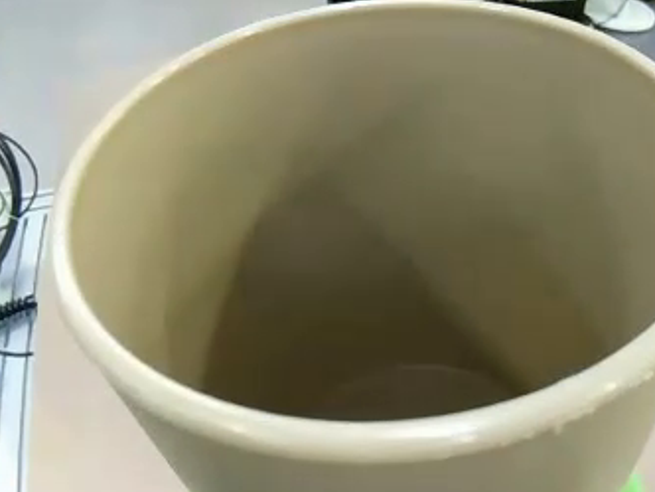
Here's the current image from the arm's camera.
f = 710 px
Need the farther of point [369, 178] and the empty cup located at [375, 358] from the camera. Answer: the empty cup located at [375, 358]
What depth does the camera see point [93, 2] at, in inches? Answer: 132.4 inches
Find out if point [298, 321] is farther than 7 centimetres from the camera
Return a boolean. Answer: true
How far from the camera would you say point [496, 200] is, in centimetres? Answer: 13.0 centimetres
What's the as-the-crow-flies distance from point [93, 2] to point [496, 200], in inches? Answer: 144.4 inches
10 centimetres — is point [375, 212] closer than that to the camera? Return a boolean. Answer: false
